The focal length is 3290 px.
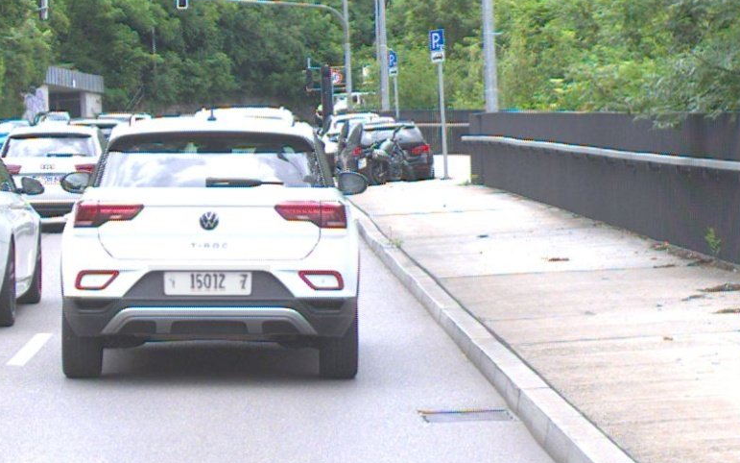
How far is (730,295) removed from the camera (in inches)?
952

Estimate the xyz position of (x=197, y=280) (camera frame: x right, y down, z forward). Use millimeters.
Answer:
(-969, 279, 18493)

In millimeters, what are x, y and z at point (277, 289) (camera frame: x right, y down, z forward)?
(-513, 319, 18318)

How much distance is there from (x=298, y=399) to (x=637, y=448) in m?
4.31

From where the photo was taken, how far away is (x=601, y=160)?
4184 cm

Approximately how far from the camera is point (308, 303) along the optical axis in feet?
60.8

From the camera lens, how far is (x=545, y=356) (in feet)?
65.1

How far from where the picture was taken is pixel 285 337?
18554 mm

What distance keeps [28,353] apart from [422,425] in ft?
16.7

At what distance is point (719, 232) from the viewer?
30.7 metres

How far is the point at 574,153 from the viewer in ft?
149

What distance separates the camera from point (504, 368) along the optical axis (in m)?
20.5

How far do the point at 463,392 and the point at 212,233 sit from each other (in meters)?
1.75

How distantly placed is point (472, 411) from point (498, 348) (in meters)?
3.28

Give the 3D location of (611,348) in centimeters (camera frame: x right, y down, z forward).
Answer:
(147, 71, 2016)

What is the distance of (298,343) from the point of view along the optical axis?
18702 mm
